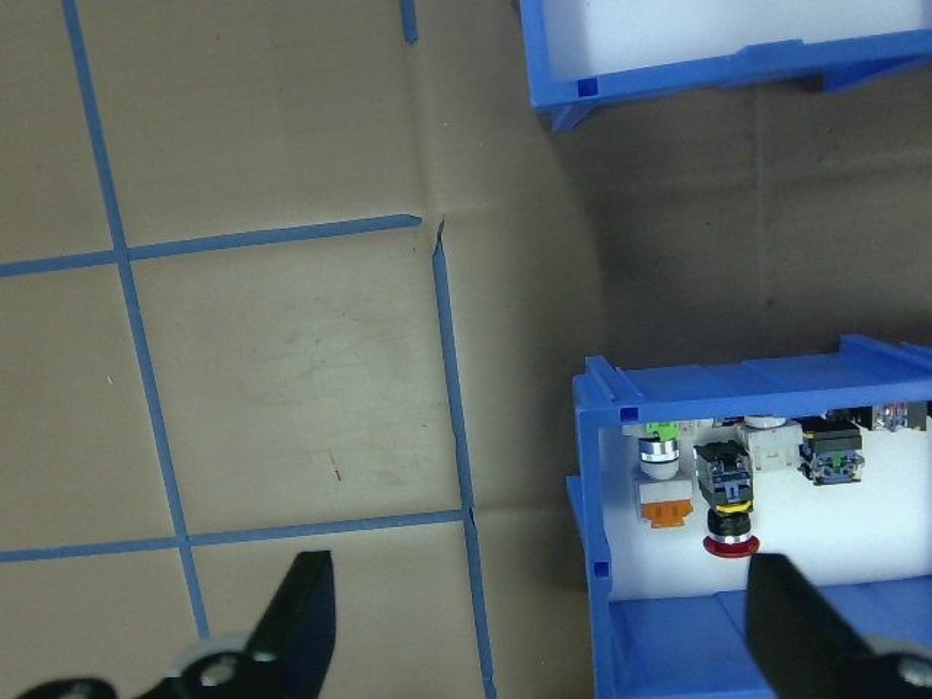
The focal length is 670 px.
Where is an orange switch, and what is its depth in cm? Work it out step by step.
Position in the image: (667, 513)
Edge pixels: (643, 516), (691, 512)
Size in pixels = √((691 − 643)² + (516 − 512)²) = 48 px
Actual size ≈ 3.3 cm
Distance = focal length × actual size / size in pixels = 670 × 3.3 / 48 = 46.1 cm
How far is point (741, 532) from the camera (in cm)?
47.3
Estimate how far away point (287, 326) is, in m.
0.519
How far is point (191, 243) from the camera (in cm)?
50.9
